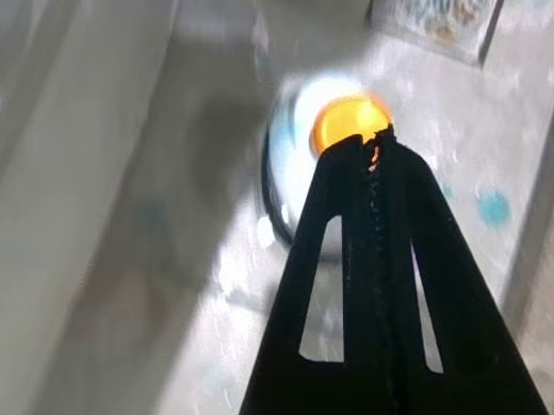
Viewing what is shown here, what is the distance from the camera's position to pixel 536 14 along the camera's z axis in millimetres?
543

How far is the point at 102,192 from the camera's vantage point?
51.2cm

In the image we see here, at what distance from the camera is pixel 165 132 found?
1.725 ft

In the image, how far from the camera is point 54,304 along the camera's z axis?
1.622ft

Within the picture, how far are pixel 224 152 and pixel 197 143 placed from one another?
22 millimetres

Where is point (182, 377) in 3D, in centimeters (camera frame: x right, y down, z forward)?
(-7.0, 12.5, 51.1)

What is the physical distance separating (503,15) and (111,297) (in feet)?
1.24

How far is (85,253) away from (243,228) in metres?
0.12

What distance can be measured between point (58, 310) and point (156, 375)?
85 millimetres

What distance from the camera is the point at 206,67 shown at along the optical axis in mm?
531

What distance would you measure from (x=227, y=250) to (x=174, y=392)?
111mm

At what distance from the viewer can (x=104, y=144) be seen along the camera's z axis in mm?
493

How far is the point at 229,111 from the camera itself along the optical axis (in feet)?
1.74

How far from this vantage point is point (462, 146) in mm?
533

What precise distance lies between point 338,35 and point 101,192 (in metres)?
0.22

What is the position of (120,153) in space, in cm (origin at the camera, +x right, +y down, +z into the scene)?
(-11.8, -4.1, 51.8)

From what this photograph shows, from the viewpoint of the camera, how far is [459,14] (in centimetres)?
54.0

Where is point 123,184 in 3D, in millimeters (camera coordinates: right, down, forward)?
(-117, -18, 521)
